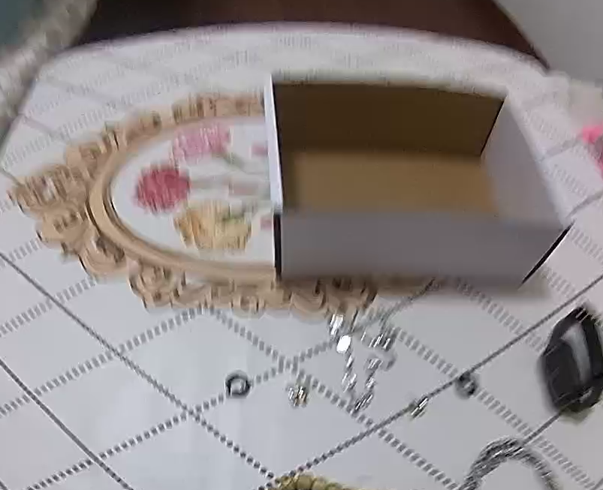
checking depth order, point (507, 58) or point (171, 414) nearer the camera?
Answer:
point (171, 414)
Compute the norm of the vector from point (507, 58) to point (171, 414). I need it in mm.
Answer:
512
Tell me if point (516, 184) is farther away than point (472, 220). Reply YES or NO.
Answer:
YES
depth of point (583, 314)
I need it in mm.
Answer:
293
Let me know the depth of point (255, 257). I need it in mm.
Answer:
305
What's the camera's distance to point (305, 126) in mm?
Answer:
334
